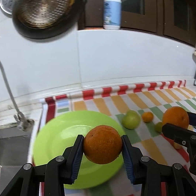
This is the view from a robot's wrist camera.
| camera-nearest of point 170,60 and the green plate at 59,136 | The green plate at 59,136. |
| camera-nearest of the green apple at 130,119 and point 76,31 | The green apple at 130,119. |
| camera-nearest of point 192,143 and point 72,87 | Point 192,143. |
